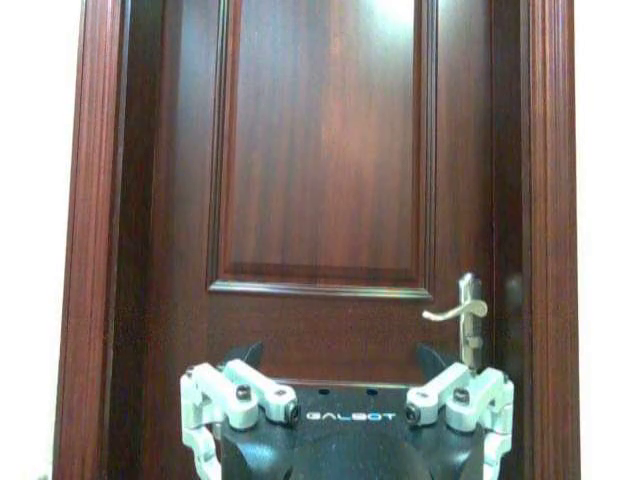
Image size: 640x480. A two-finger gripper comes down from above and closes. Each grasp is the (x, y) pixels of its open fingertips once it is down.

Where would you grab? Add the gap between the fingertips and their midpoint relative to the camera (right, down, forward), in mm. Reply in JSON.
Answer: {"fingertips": [[449, 298], [450, 322]], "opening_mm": 32, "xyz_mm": [228, 93, 602]}

